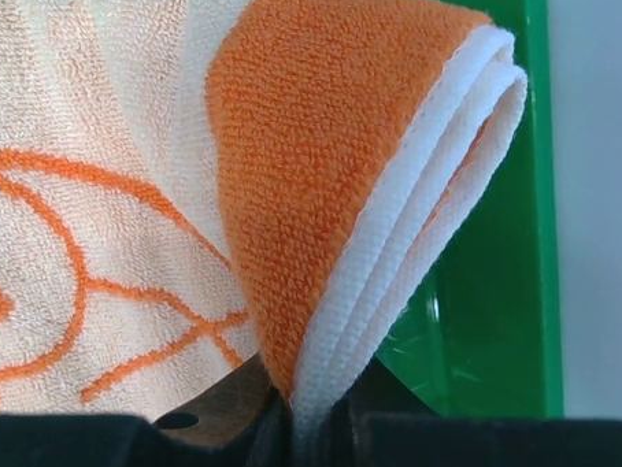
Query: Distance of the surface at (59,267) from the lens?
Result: Depth: 0.147 m.
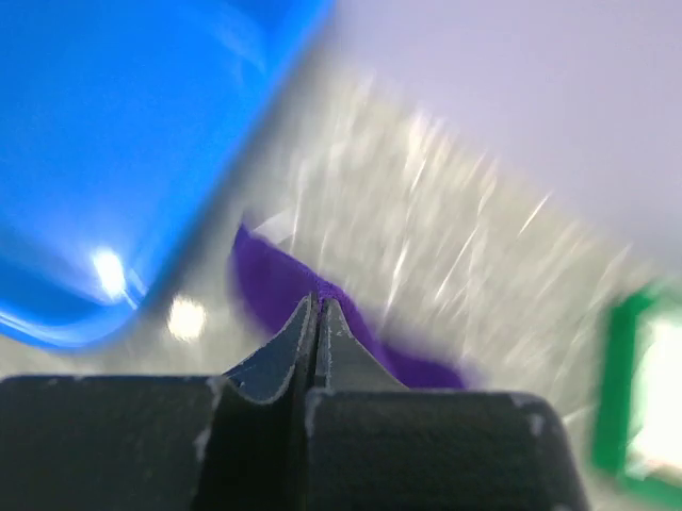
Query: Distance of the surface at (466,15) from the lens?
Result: Depth: 0.394 m.
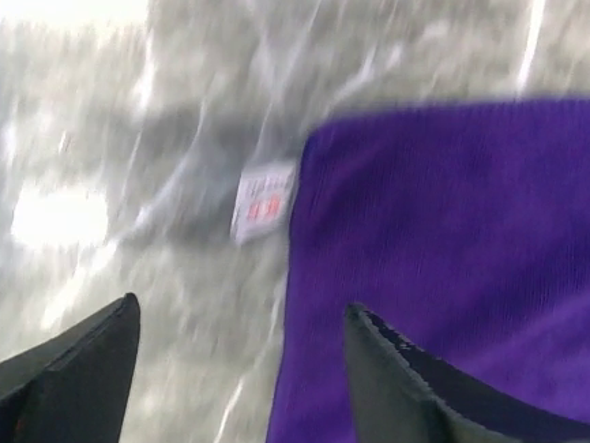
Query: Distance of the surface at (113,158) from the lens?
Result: Depth: 0.168 m.
